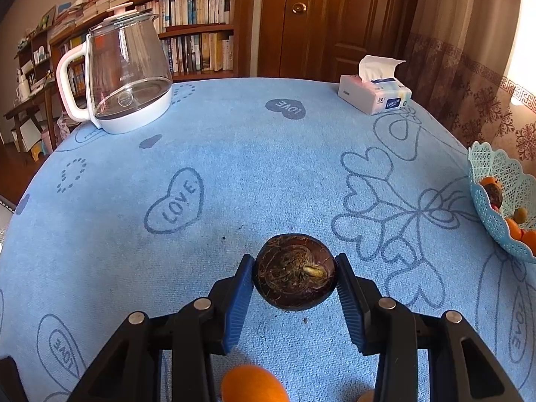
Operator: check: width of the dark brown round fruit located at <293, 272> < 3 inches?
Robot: yes
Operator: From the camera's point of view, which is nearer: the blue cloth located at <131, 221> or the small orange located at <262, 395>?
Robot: the small orange
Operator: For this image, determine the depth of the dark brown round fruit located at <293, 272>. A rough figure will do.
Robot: about 10 centimeters
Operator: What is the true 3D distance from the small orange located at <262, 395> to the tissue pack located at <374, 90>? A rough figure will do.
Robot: about 42 centimeters
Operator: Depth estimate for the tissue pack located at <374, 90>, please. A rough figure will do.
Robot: about 35 centimeters
